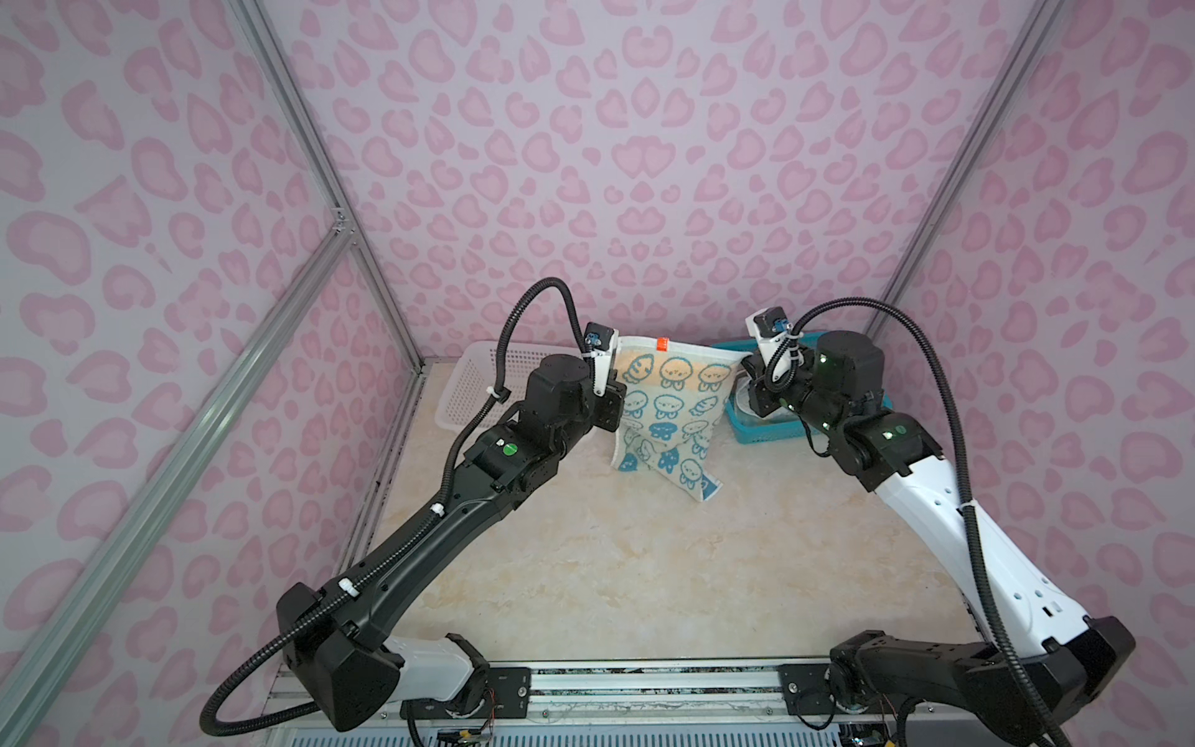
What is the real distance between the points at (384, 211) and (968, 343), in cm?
119.5
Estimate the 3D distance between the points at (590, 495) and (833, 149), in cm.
82.0
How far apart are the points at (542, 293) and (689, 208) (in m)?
0.619
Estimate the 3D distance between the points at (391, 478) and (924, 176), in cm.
126.5
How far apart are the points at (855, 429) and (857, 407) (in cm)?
2.6
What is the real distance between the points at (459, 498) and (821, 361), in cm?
41.8
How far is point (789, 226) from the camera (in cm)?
99.1
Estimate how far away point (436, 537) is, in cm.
44.8
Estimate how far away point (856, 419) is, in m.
0.526
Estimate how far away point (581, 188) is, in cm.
93.3
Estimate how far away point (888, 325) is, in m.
1.149
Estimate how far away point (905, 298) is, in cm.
106.8
